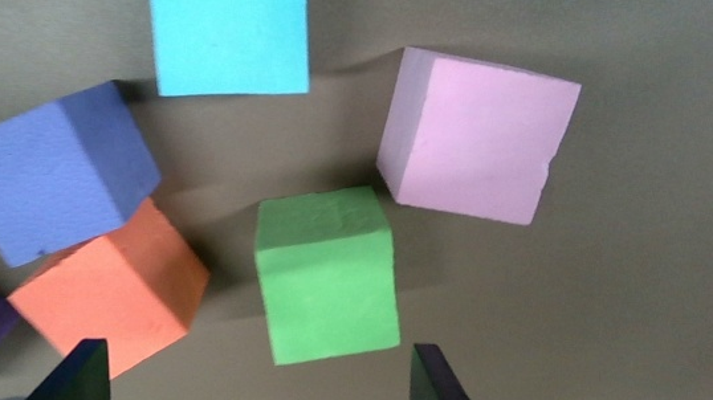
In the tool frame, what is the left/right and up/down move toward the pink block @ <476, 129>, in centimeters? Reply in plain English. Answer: In the end effector's frame, pointing the fingers straight at the pink block @ <476, 129> calls for a shift of 8.4 cm right and 7.7 cm up.
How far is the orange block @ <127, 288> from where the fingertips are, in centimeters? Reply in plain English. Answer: The orange block @ <127, 288> sits 9.5 cm from the gripper's fingertips.
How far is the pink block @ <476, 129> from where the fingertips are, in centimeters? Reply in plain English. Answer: The pink block @ <476, 129> sits 12.4 cm from the gripper's fingertips.
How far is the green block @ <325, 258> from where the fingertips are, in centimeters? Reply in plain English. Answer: The green block @ <325, 258> sits 7.1 cm from the gripper's fingertips.
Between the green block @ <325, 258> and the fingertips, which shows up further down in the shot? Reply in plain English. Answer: In the shot, the fingertips appear further down.
